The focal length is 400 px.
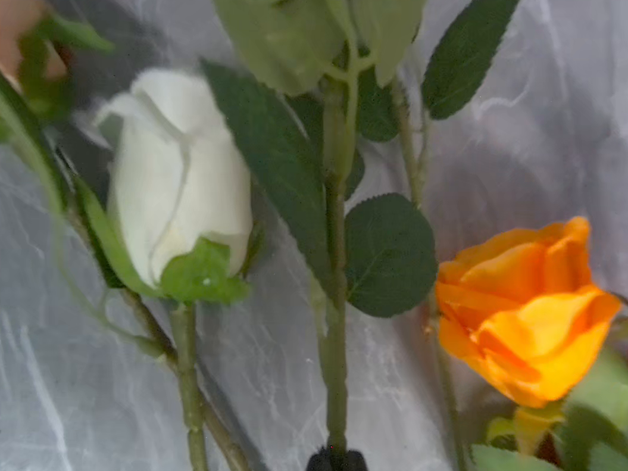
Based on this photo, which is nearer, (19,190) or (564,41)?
(19,190)

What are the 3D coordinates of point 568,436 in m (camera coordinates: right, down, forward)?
(0.085, 0.063, 0.125)

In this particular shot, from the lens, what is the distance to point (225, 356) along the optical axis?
5.50 inches

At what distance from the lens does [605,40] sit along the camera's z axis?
201mm

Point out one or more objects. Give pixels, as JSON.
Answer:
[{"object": "green stem", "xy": [336, 319]}]

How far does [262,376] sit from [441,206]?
96 mm

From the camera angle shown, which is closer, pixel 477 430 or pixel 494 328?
pixel 494 328

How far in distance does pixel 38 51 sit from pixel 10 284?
0.215 ft

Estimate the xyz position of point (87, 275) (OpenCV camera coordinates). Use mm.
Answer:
(-73, 13, 134)

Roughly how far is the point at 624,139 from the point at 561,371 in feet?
0.469

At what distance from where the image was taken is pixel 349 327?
0.151m

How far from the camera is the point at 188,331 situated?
0.132 metres

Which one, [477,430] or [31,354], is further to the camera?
[477,430]

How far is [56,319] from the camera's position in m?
0.130

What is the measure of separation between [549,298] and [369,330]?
6.5 centimetres

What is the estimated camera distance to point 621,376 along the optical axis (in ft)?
0.396

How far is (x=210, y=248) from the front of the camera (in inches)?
4.07

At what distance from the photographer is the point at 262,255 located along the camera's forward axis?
0.147 metres
